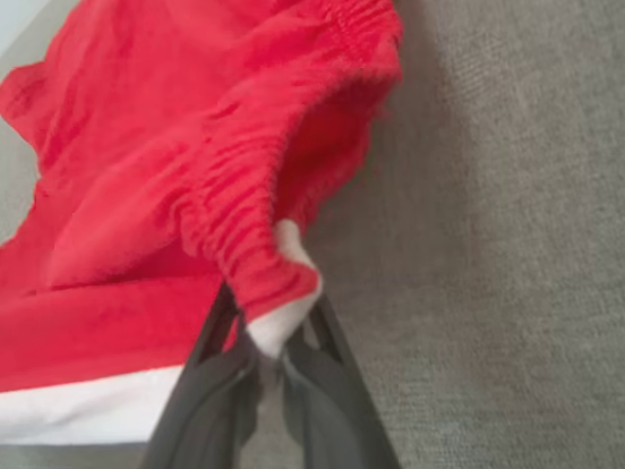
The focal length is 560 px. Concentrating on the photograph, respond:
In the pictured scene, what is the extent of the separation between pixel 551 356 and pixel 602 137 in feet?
0.147

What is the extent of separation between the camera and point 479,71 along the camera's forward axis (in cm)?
13.5

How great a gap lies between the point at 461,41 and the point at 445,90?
13mm

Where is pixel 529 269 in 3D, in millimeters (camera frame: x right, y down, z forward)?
(45, 7, 118)

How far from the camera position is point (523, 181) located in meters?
0.122

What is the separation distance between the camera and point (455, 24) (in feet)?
0.467

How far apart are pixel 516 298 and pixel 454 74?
5.7 centimetres

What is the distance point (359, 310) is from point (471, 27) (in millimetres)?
77

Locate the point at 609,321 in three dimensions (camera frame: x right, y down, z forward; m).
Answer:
(0.056, 0.016, 0.107)

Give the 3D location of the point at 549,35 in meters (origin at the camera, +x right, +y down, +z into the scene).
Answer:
(0.053, -0.045, 0.126)

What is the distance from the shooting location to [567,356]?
111 mm

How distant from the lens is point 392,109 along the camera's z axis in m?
0.151

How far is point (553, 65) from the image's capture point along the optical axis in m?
0.123

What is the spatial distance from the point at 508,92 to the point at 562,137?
0.017m

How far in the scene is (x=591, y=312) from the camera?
0.109 m

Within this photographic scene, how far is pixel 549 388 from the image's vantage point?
0.113 metres

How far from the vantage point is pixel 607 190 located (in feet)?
0.364

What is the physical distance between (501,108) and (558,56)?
0.016 meters
